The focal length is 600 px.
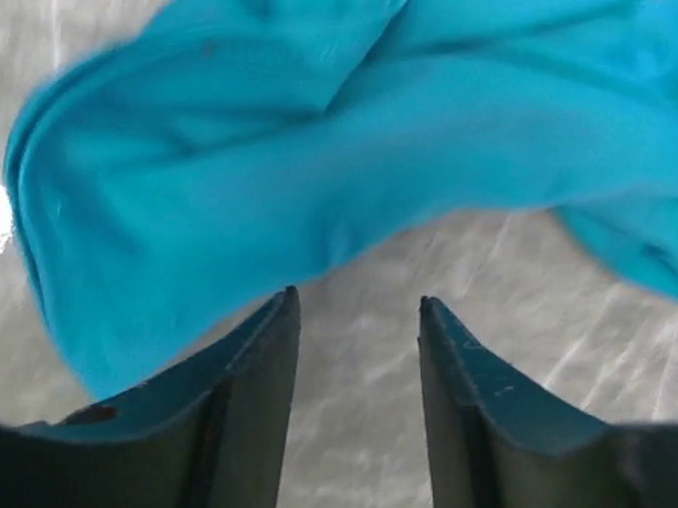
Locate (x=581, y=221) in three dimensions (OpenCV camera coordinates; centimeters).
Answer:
(10.4, -1.4, 24.8)

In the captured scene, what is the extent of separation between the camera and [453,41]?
0.201 meters

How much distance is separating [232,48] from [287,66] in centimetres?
1.6

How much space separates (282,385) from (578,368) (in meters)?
0.205

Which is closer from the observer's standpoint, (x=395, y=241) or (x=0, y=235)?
(x=0, y=235)

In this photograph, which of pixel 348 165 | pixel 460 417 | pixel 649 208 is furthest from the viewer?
pixel 649 208

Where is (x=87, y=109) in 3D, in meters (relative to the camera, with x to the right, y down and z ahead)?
(-0.072, -0.042, 0.174)

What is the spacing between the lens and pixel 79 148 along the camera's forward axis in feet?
0.600

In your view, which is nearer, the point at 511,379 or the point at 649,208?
the point at 511,379

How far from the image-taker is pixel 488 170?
0.688ft

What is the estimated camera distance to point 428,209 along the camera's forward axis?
0.220 metres

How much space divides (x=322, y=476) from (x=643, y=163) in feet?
0.599

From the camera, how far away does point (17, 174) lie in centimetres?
17.2

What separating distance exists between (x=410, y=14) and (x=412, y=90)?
26 mm

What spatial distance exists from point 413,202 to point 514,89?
5.2cm

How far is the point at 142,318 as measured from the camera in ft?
0.683

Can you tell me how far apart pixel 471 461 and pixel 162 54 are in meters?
0.138

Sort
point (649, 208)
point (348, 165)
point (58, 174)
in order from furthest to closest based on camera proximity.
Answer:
point (649, 208), point (348, 165), point (58, 174)

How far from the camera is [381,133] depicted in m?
0.197

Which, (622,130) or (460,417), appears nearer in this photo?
(460,417)

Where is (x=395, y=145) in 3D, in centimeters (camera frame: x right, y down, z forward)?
(1.9, -3.7, 20.0)

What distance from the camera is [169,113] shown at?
18.3 cm

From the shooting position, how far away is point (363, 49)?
0.559 feet
